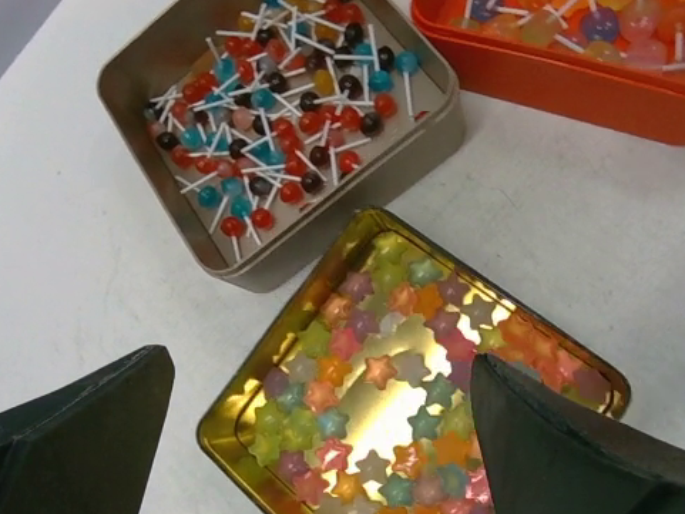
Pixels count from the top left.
How far forward, along the gripper's axis, is the gold tin located at [227, 443] from the tips of the jaws?
A: 32.1 centimetres
B: 6.5 centimetres
C: 11.1 centimetres
D: 18.9 centimetres
Answer: B
How far do I shift left or right to line up with the orange tray located at [570, 87]?
A: right by 13.0 centimetres
B: left by 13.0 centimetres
Answer: A
How far should the hand move laterally to line up with the gold tin located at [227, 443]?
A: right by 6.3 centimetres
B: left by 6.3 centimetres
Answer: B
